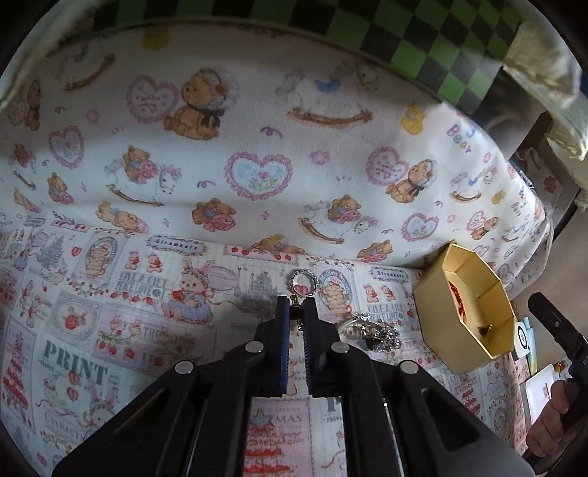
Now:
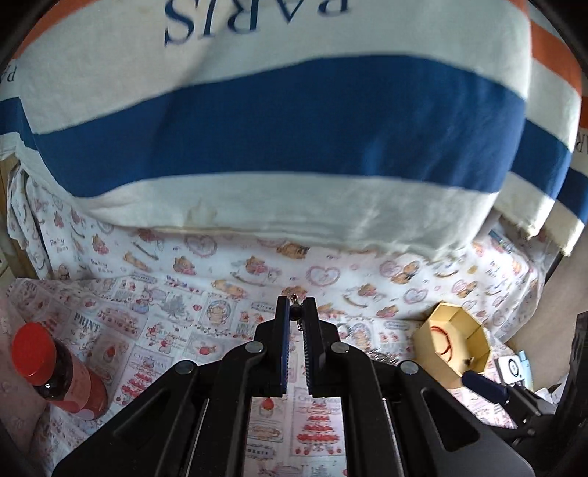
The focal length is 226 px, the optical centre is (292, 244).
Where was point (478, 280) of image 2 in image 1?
[500, 217]
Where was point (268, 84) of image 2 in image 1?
out of view
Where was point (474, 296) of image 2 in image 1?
[488, 240]
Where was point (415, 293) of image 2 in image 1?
[422, 222]
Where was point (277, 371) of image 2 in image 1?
on the gripper
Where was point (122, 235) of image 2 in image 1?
[4, 166]
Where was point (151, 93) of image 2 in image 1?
out of view
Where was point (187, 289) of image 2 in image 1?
[73, 226]
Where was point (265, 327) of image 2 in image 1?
on the gripper
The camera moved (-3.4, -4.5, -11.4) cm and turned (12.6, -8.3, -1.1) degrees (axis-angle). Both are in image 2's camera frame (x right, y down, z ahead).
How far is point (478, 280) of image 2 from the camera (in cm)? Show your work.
In image 1: (500, 217)
Lens distortion: too large to triangulate
Depth by eye ≈ 24.1 cm
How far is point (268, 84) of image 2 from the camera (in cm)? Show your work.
In image 1: out of view, so can't triangulate
Depth by eye ≈ 10.1 cm
